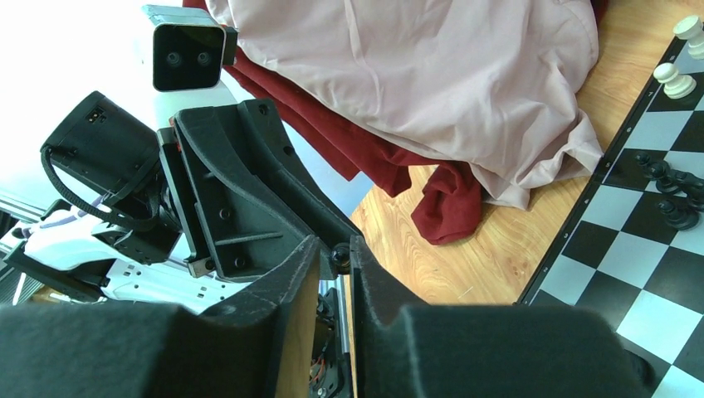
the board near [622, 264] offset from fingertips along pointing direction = 4 cm
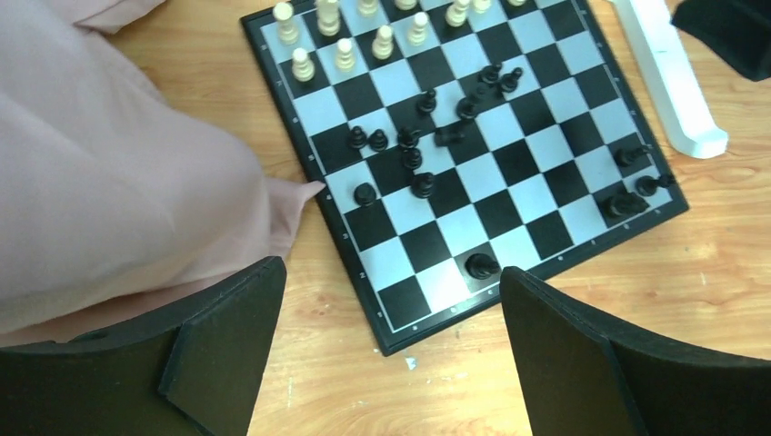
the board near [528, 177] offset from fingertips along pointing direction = 15 cm
